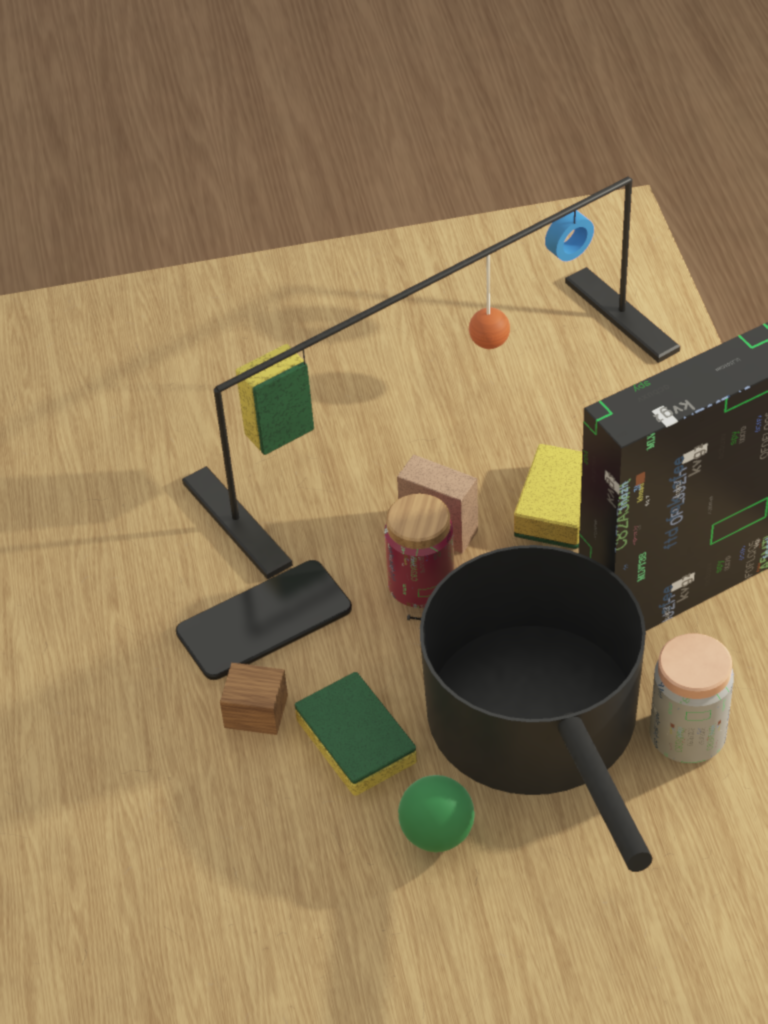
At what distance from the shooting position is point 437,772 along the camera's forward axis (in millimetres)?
1919

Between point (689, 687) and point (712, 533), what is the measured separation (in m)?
0.190

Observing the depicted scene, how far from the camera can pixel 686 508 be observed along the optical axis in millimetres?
1911

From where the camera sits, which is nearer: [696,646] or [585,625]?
[696,646]

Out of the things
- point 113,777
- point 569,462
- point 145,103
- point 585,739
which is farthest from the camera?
point 145,103

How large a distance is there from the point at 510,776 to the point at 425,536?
9.55 inches

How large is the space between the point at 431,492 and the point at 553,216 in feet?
1.029

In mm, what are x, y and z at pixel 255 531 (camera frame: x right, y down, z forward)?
(-128, 19, 2106)

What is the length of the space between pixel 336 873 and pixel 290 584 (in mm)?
328

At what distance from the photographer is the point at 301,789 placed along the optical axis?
6.277ft

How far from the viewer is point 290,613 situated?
2.039 meters

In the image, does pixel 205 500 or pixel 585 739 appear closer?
pixel 585 739

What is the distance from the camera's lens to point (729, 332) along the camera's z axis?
3.611 metres

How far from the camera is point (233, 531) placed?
6.915ft

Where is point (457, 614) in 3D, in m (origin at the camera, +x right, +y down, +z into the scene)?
(0.068, 0.095, 1.969)

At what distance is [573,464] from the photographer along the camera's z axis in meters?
2.117

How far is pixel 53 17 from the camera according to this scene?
14.145 feet
